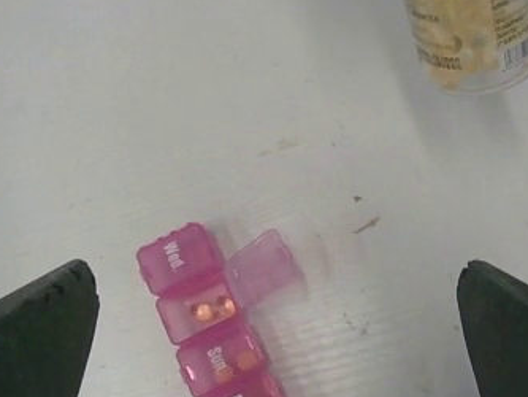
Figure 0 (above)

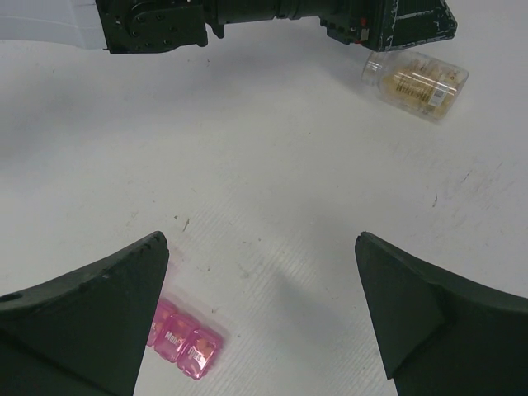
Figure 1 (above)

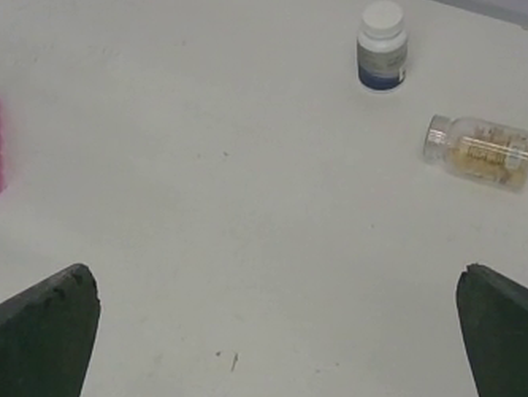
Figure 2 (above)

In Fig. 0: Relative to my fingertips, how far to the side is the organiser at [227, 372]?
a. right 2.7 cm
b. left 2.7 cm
b.
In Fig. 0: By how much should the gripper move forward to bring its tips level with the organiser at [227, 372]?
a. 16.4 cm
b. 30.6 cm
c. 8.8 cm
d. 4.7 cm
d.
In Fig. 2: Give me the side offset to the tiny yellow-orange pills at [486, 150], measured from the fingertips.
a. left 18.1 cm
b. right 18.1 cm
b.
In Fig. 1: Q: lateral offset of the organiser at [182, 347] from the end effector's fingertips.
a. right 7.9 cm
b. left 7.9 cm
b.
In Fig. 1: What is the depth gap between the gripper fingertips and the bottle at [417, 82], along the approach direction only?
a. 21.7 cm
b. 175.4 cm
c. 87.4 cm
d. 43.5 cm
a.
